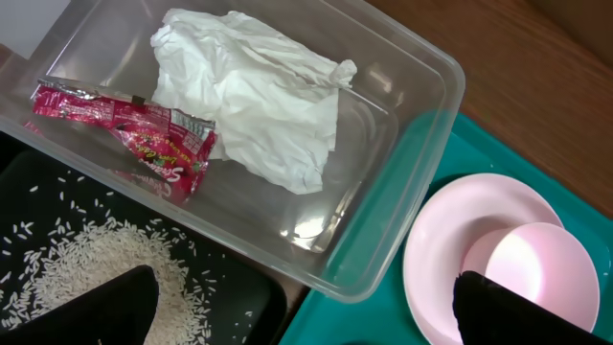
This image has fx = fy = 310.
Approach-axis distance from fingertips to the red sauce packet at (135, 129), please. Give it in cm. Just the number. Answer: 17.4
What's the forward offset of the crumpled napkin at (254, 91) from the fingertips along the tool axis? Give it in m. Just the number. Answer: 0.206
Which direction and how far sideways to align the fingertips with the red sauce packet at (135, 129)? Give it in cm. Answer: left 14.1
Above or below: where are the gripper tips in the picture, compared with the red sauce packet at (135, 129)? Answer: below
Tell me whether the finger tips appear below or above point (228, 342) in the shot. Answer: above
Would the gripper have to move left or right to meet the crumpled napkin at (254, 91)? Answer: left
